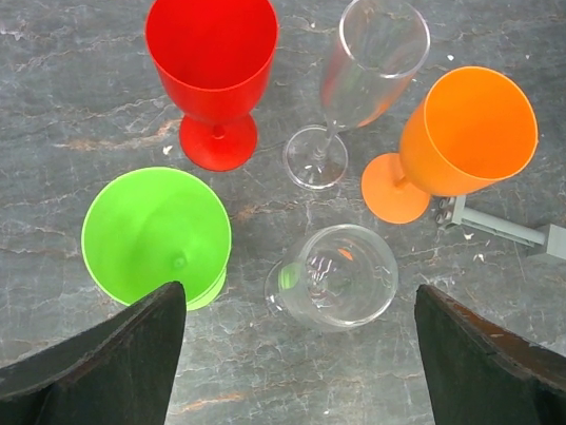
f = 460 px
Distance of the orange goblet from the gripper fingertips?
around 273 mm

